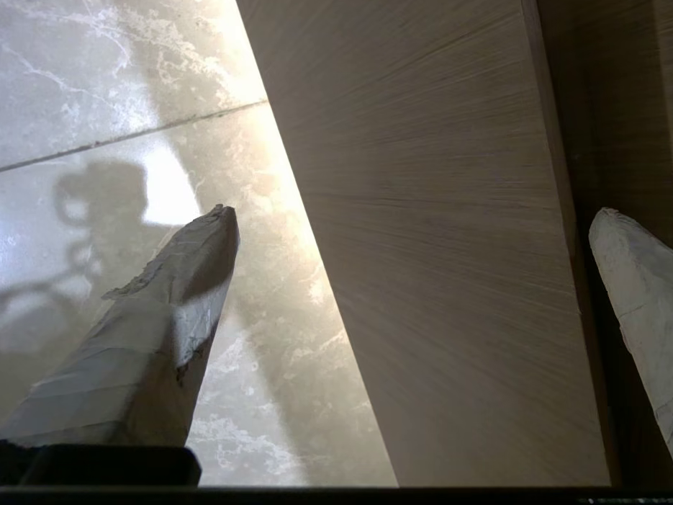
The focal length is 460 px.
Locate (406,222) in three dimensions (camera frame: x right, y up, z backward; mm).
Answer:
(31, 13, -204)

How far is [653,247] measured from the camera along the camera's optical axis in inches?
3.76

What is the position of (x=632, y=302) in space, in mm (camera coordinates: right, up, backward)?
(61, -10, -90)

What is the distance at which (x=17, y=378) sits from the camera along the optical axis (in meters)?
0.509

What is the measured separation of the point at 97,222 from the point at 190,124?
145mm

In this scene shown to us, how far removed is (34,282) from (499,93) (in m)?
0.524

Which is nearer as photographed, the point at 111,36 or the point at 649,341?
the point at 649,341

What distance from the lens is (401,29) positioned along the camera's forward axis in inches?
6.14

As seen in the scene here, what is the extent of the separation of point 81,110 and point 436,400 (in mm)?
464

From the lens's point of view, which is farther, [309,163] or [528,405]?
[309,163]

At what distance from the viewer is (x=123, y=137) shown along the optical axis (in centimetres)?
51.8

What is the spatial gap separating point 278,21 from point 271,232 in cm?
33.7

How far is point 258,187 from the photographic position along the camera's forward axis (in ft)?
1.877

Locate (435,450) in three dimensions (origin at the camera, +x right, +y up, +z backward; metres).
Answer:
(0.061, -0.123, -0.283)

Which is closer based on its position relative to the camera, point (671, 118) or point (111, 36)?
point (671, 118)

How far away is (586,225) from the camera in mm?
124

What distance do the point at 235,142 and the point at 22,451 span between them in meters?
0.521

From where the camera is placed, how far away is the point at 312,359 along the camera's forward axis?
623mm

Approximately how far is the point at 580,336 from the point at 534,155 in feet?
0.187

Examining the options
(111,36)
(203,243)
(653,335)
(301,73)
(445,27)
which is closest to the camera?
(653,335)

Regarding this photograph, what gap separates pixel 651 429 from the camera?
0.436 feet

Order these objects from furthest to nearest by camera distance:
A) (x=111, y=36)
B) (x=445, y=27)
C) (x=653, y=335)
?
1. (x=111, y=36)
2. (x=445, y=27)
3. (x=653, y=335)

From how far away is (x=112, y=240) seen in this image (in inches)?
20.67
